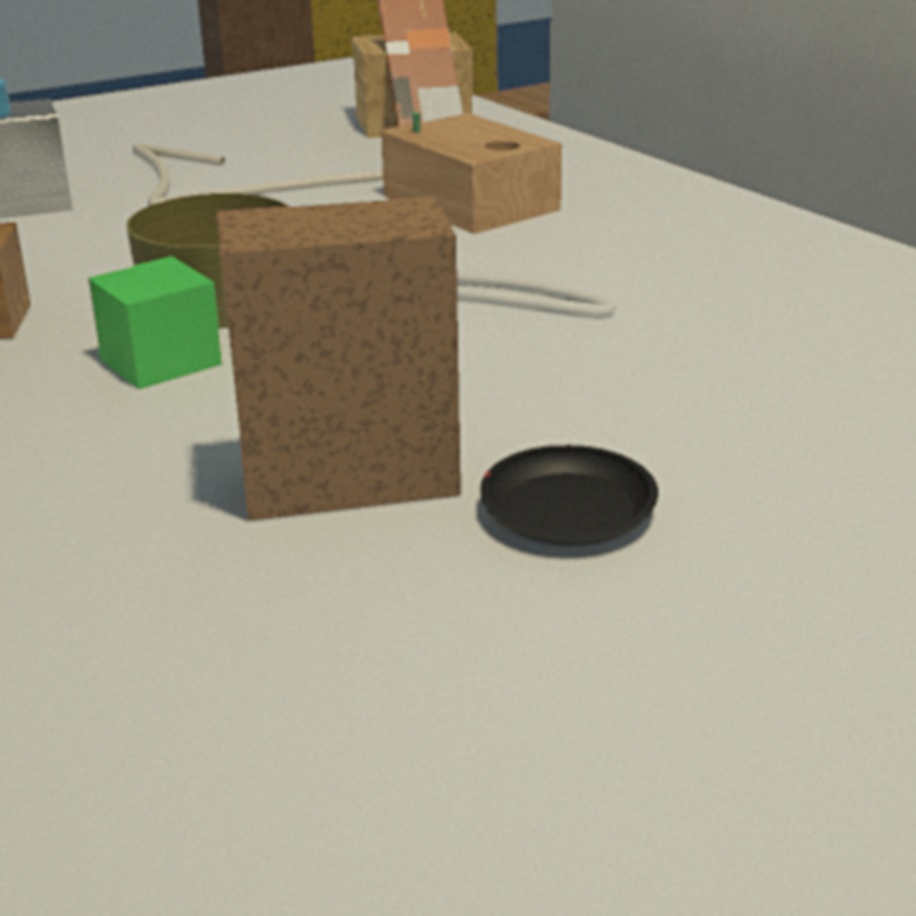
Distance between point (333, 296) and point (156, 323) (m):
0.14 m
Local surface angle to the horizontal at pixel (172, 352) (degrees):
90°
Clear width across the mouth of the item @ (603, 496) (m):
0.05 m
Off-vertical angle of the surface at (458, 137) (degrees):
90°
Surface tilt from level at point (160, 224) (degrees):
87°
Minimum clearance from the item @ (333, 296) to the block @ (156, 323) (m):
0.08 m
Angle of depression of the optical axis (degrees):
30°
